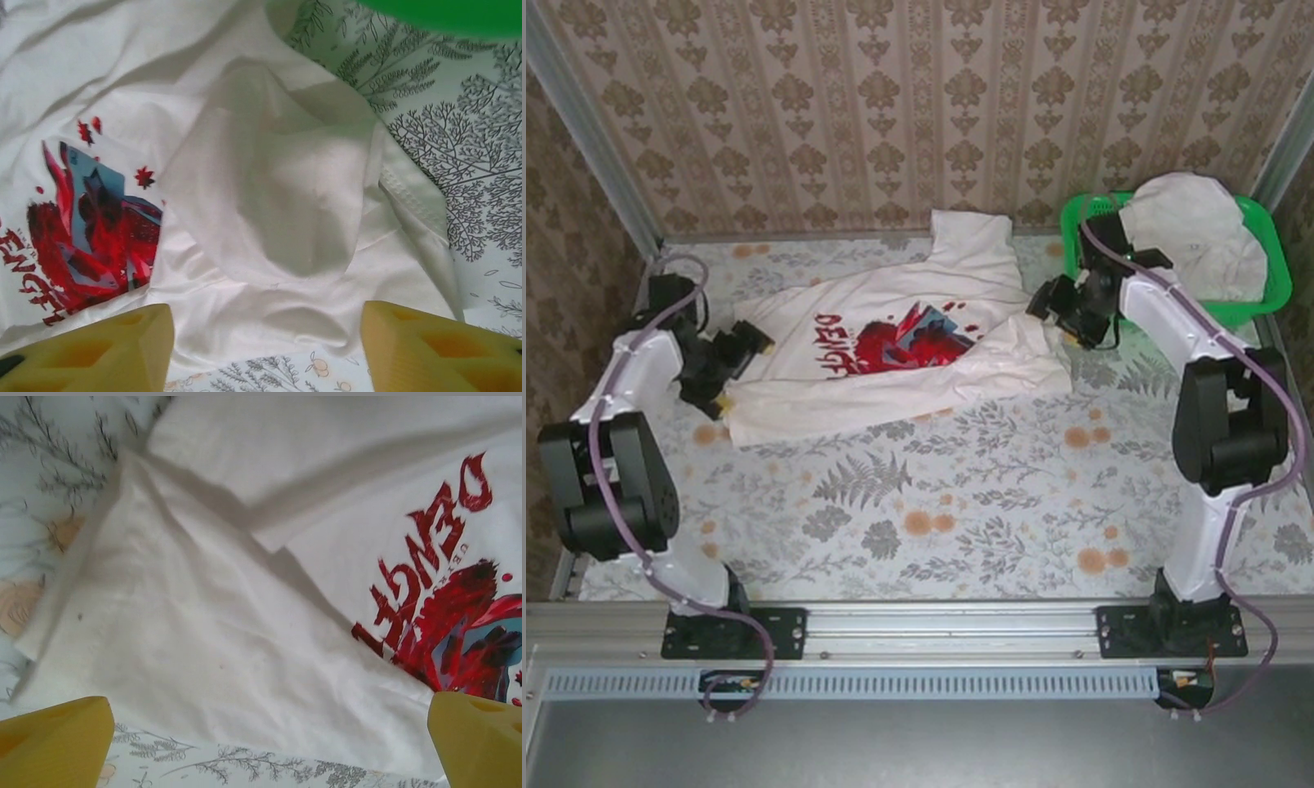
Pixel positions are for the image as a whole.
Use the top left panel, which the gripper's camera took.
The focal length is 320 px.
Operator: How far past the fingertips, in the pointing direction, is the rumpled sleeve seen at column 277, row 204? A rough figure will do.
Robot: Approx. 2 in.
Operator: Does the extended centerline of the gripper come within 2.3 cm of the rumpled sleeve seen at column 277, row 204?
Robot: Yep.
